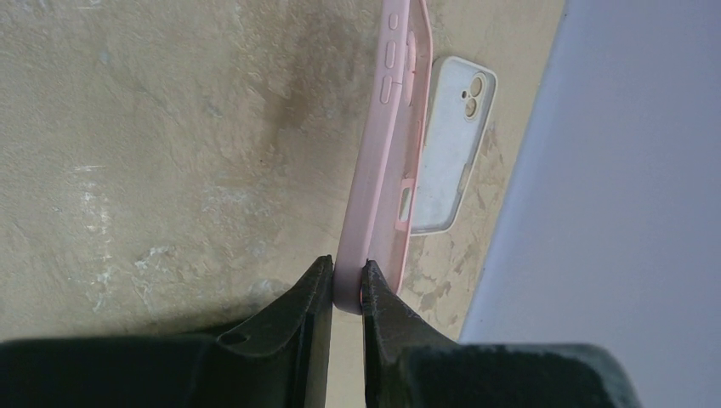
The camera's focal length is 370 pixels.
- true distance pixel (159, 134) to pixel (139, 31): 4.8cm
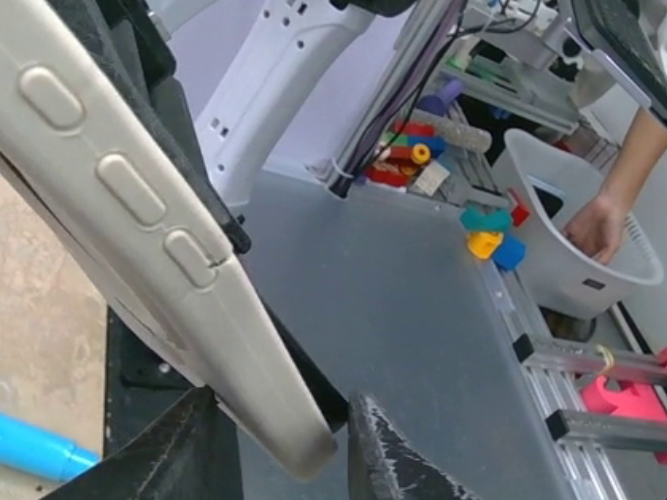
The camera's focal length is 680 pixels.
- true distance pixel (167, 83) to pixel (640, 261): 119.7cm
